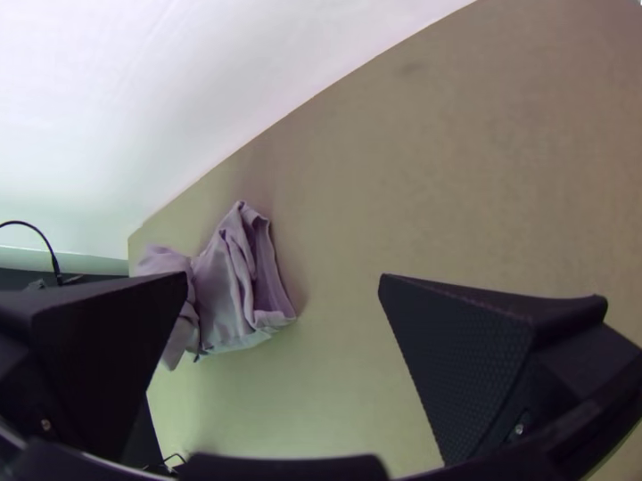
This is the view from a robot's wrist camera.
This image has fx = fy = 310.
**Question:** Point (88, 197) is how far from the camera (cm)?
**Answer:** 54.3 centimetres

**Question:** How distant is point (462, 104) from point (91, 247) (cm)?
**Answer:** 113.4 centimetres

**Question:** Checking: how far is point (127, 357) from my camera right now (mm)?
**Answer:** 65 millimetres

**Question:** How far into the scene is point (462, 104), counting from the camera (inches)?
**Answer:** 9.8 inches

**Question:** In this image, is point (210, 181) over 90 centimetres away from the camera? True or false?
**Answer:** false

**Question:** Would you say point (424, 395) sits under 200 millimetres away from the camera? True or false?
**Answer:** true

